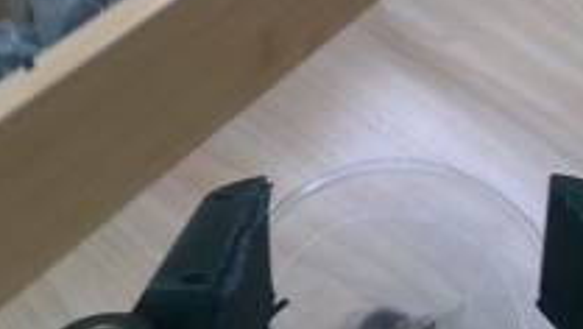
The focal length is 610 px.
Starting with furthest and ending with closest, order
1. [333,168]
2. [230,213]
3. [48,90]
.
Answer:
1. [333,168]
2. [48,90]
3. [230,213]

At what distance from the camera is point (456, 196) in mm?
235

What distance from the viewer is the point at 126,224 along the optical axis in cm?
24.2

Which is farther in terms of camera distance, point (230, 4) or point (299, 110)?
point (299, 110)

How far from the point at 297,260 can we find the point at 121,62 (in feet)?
0.304

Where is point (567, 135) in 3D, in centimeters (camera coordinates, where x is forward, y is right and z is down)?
(24.5, 11.7, -1.2)

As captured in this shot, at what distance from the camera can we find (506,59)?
267mm

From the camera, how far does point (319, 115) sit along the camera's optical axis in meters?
0.261

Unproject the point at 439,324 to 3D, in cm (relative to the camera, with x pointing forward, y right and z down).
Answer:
(20.9, 5.3, 5.7)

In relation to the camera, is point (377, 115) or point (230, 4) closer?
point (230, 4)

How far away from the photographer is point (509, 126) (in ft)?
0.819

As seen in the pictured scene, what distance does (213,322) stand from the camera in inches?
2.79

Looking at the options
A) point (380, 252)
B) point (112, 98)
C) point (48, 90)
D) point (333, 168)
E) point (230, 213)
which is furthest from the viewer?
point (333, 168)

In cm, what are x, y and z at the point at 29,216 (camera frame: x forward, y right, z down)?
(21.1, -8.6, 1.7)

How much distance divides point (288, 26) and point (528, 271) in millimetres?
136

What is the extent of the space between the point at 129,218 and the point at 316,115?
86mm

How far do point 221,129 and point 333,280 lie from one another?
82 millimetres

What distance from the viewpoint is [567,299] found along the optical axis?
8.8 centimetres

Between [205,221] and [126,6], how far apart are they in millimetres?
127

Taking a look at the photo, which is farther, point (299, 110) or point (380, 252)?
point (299, 110)

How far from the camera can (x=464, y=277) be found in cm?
21.8

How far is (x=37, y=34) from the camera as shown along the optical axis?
8.71 inches

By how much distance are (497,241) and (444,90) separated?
7.3 cm
